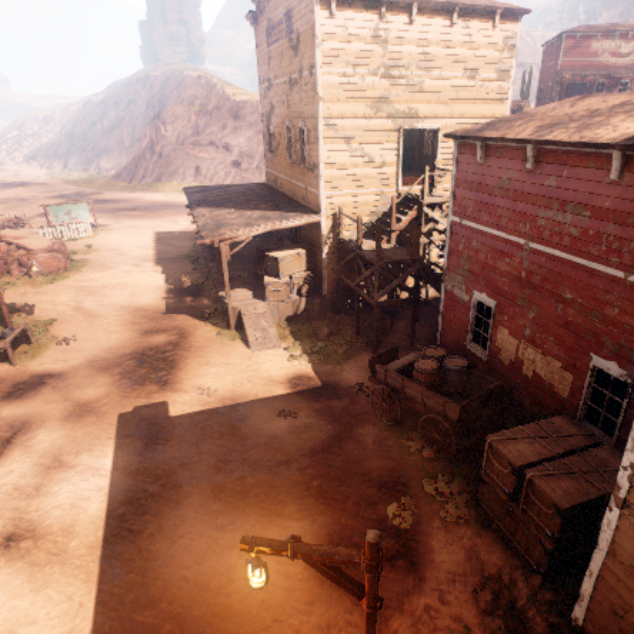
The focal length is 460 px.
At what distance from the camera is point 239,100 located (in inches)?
2361

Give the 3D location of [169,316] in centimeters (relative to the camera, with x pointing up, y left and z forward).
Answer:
(-3, 616, 1988)

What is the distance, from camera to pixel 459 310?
42.4 ft

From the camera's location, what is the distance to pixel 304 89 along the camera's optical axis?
56.8 feet

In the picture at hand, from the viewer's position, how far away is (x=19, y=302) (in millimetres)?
21696

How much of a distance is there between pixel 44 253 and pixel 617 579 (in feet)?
91.5

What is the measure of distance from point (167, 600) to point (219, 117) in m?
60.0

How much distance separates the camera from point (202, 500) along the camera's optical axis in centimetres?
1008

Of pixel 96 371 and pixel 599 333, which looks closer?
pixel 599 333

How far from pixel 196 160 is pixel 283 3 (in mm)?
43092

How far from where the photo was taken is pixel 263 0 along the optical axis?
21183 millimetres

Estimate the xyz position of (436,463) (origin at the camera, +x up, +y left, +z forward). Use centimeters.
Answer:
(-356, -291, 1072)

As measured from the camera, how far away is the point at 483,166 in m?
11.1

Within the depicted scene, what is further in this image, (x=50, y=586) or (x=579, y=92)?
(x=579, y=92)

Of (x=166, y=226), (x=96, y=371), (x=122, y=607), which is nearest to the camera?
(x=122, y=607)

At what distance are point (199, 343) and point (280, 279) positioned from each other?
3933 millimetres

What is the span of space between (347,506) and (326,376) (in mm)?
5506

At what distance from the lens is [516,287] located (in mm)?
10452

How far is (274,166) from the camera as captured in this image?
23.9m

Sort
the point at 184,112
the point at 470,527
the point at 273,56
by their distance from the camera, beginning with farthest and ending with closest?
1. the point at 184,112
2. the point at 273,56
3. the point at 470,527

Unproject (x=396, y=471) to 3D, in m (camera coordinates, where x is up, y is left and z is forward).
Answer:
(-3.68, -1.90, 10.53)

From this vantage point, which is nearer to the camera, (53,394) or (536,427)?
(536,427)

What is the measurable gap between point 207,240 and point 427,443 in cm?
1039
